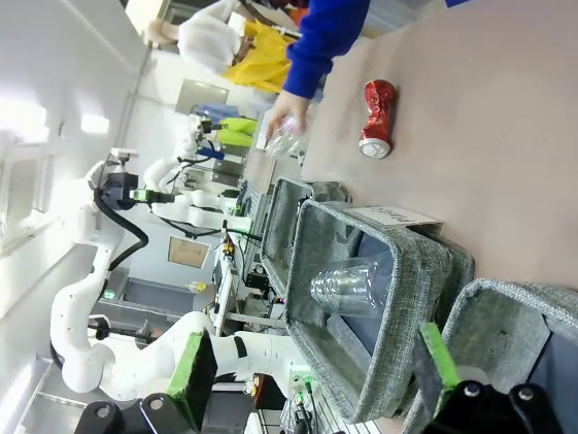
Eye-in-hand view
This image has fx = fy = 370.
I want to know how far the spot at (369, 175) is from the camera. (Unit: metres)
0.643
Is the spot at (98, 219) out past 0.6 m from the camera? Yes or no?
yes
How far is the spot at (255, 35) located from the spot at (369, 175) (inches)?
79.1
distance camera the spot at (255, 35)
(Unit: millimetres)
2270
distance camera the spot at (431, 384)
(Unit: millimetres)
113
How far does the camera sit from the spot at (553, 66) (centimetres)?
28.3
